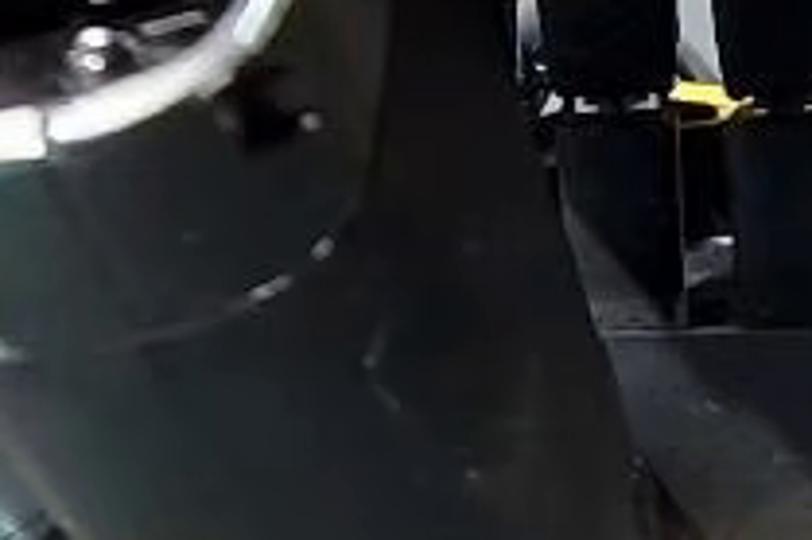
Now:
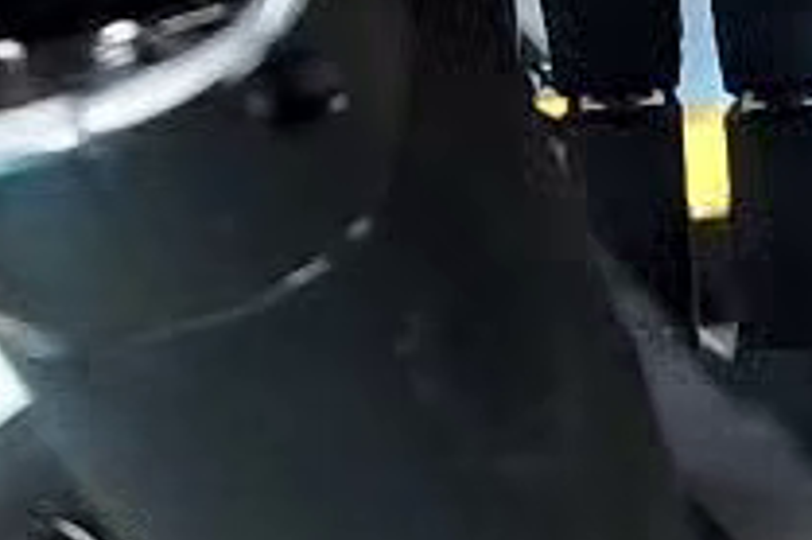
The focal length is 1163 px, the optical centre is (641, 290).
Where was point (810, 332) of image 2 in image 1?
moved
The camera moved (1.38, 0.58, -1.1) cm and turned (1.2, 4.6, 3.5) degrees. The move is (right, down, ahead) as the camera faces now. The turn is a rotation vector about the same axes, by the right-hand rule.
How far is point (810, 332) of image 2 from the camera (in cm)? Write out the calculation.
Match in image 1: it moved, so can't triangulate
Depth by eye: about 12.0 cm
